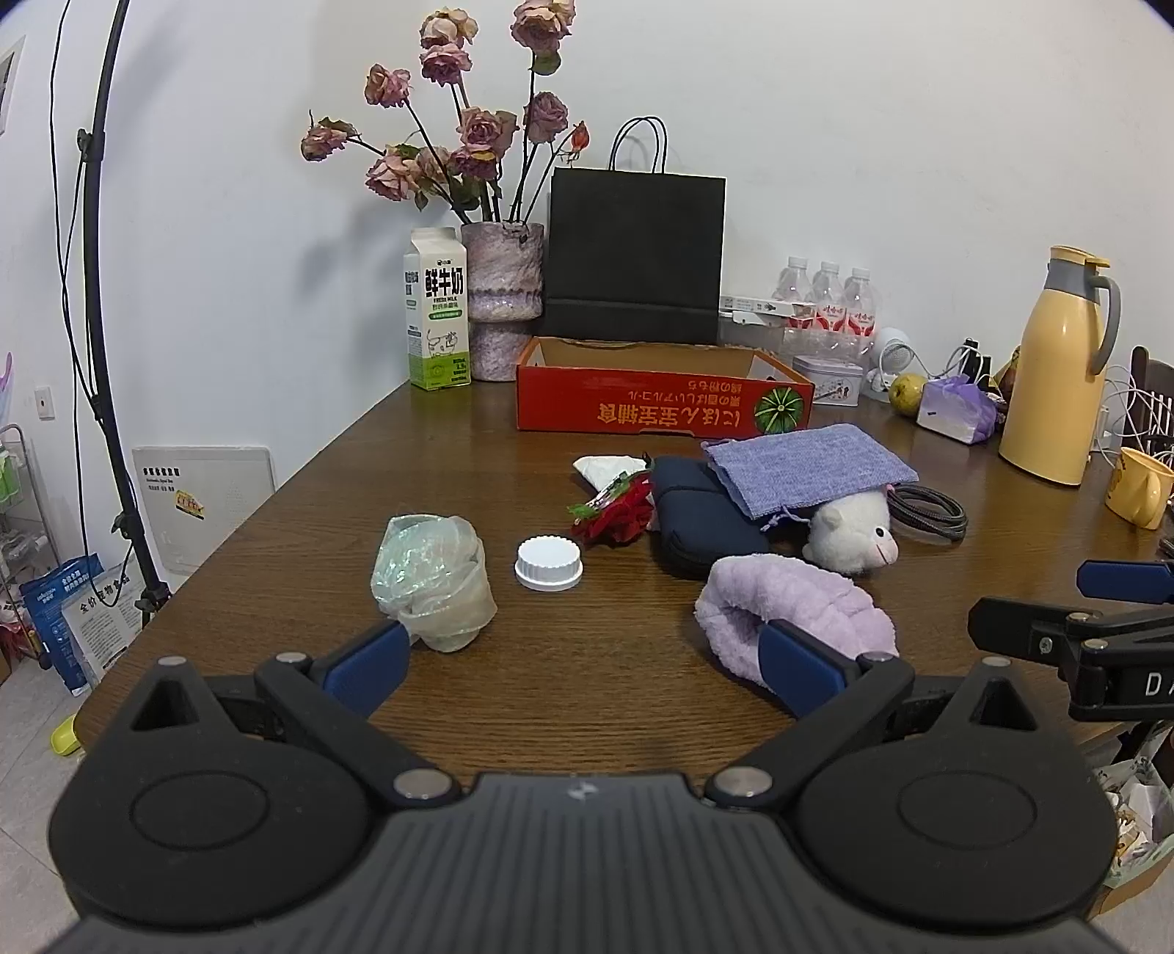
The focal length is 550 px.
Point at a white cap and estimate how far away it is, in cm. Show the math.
Location: (549, 563)
Edges: (513, 563), (582, 563)
Apparent size = 582 - 513 = 69 px
Physical size ≈ 4.0 cm
Depth = focal length * physical size / apparent size = 550 * 4.0 / 69 = 31.9 cm
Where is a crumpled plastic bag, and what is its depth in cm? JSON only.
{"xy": [434, 583], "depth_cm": 24.3}
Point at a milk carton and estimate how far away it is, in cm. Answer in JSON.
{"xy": [437, 318], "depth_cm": 71.9}
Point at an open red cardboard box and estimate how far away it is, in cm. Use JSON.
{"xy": [660, 392], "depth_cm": 56.4}
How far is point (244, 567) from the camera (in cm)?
31.7
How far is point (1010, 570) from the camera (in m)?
0.338
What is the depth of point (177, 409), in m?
0.924
